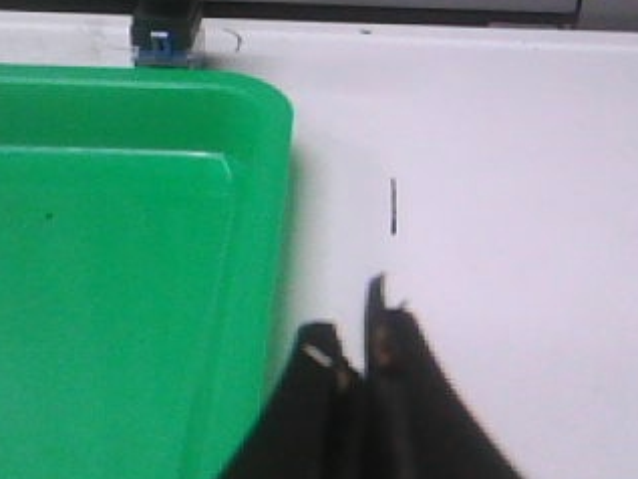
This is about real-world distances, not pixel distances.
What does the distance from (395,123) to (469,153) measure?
0.040m

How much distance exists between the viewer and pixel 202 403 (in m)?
0.316

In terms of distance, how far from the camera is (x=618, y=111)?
1.539 feet

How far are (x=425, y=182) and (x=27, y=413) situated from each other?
0.187 meters

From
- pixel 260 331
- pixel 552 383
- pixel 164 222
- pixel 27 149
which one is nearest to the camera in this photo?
pixel 260 331

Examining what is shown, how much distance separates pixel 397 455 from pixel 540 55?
0.455 meters

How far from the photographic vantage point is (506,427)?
1.047 feet

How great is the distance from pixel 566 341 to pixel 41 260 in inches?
7.55

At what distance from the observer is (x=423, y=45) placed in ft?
1.709

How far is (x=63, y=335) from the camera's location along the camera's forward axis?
1.127ft

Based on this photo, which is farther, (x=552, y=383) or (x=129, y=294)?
(x=129, y=294)

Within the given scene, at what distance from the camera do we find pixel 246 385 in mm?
294

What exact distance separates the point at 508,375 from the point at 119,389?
126mm

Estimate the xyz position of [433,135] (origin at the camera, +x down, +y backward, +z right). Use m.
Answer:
(-0.047, -0.450, 0.053)

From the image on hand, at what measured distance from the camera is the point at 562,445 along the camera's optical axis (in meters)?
0.314

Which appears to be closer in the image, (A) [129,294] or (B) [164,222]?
(A) [129,294]

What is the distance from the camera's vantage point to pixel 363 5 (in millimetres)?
544

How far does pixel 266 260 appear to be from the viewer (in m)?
0.337

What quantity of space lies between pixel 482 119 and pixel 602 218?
0.085 m

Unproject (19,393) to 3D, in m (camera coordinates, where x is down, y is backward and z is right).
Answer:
(0.048, -0.323, -0.094)

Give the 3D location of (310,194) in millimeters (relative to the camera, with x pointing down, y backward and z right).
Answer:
(-19, -414, -3)

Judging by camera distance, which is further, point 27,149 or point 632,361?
point 27,149

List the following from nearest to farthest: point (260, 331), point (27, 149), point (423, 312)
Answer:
1. point (260, 331)
2. point (423, 312)
3. point (27, 149)
